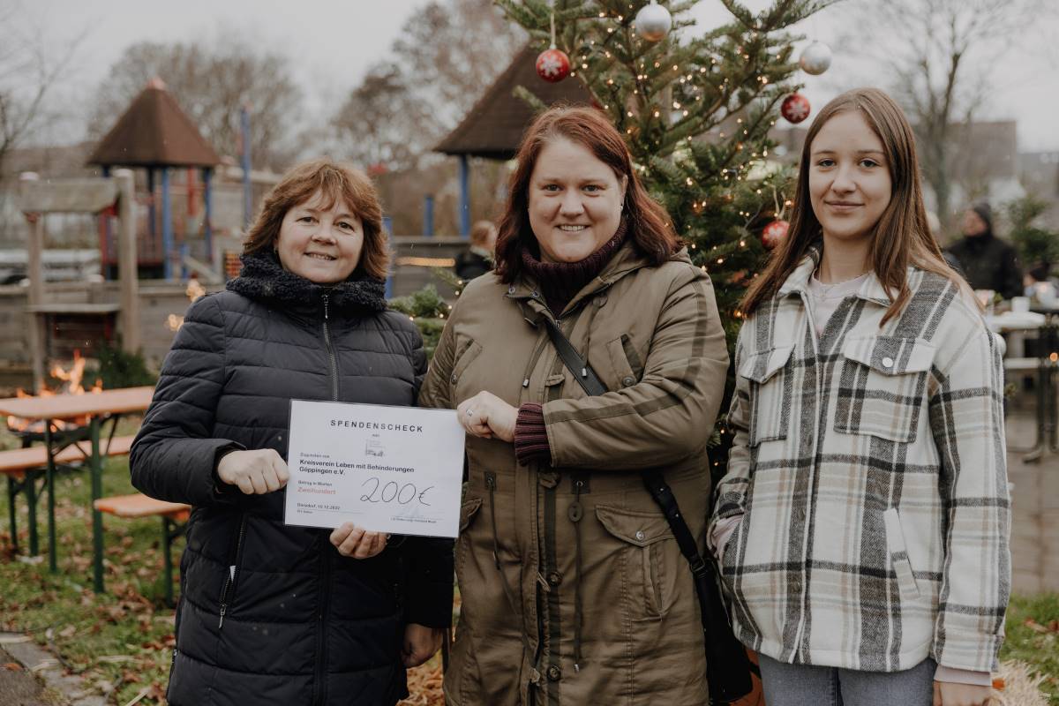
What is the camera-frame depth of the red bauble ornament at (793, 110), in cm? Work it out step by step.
Edges: (805, 97), (785, 119)
Real size across the view ≈ 13.7 cm
Size in pixels = √((805 − 785)² + (119 − 97)²) = 30 px
Focal length ≈ 930 px
Depth = focal length × real size / size in pixels = 930 × 13.7 / 30 = 424.7 cm
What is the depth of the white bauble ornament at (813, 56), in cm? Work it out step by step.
Edges: (815, 41), (815, 76)
Real size across the view ≈ 15.5 cm
Size in pixels = 76 − 41 = 35 px
Depth = focal length × real size / size in pixels = 930 × 15.5 / 35 = 411.9 cm
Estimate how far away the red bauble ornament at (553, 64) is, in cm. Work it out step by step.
Edges: (553, 46), (553, 82)
Real size across the view ≈ 15.7 cm
Size in pixels = 82 − 46 = 36 px
Depth = focal length × real size / size in pixels = 930 × 15.7 / 36 = 405.6 cm
